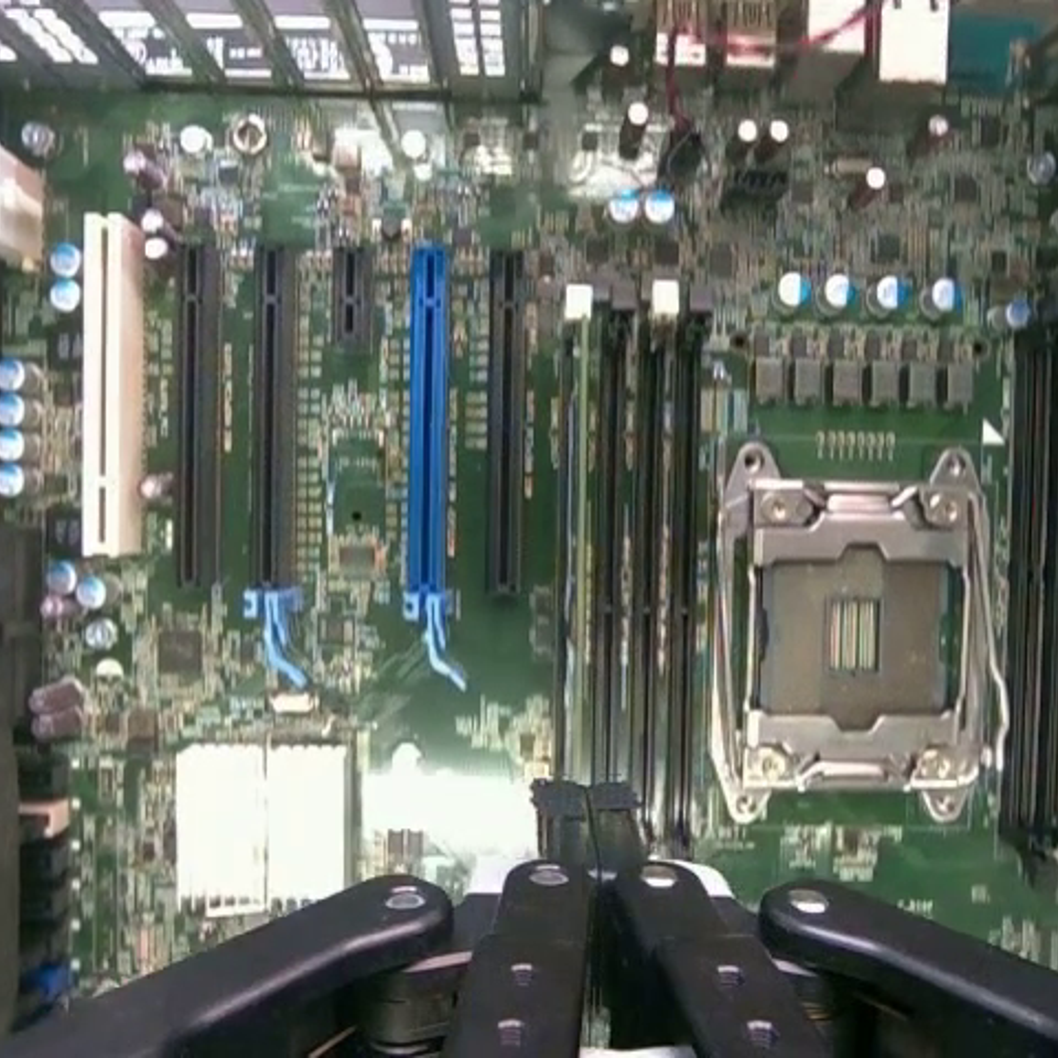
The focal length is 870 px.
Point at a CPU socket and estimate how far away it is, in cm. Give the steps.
Location: (856, 677)
Opposite edges: (859, 483), (859, 790)
Span in the image = 790 - 483 = 307 px
Actual span ≈ 8.3 cm
Distance from the camera = focal length · actual span / span in the image = 870 · 8.3 / 307 = 23.5 cm
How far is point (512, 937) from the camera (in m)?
0.09
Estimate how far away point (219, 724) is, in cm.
23.6
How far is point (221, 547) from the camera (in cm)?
23.4
